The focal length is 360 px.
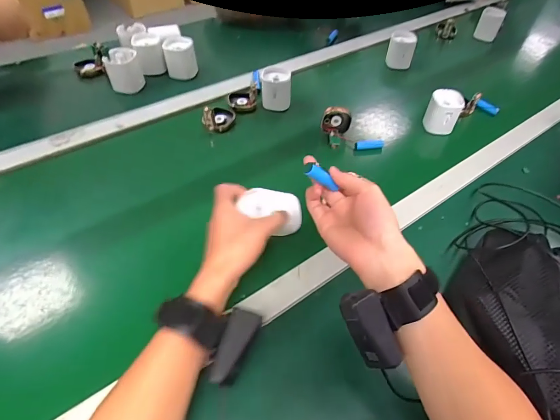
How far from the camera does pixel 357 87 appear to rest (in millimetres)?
915

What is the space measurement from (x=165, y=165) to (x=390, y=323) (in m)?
0.505

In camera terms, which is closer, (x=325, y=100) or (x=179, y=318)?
(x=179, y=318)

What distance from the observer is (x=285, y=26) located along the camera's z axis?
3.202 feet

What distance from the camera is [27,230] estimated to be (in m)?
0.562

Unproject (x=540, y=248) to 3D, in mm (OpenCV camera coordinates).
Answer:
(323, 48, 417)

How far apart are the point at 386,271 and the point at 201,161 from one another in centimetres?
45.1

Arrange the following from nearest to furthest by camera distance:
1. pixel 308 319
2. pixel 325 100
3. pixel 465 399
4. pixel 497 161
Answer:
pixel 465 399, pixel 308 319, pixel 497 161, pixel 325 100

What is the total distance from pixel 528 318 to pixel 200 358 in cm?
34.9

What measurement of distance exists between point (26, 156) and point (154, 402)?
0.498 m

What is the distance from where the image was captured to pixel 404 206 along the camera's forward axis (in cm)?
56.0

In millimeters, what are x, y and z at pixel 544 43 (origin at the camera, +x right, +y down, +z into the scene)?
(1639, -1029, 2084)

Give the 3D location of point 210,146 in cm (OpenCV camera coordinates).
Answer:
(-12.9, -11.9, 68.3)

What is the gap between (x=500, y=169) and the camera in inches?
23.80

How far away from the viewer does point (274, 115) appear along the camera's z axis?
2.371 feet

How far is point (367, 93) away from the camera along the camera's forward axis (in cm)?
90.1

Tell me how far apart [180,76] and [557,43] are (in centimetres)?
233.4

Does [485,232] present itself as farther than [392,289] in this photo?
Yes

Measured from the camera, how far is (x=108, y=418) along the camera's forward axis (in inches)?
10.92

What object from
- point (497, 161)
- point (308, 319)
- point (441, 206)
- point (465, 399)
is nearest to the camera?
point (465, 399)

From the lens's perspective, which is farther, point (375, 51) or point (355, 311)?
point (375, 51)

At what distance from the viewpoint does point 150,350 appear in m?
0.315
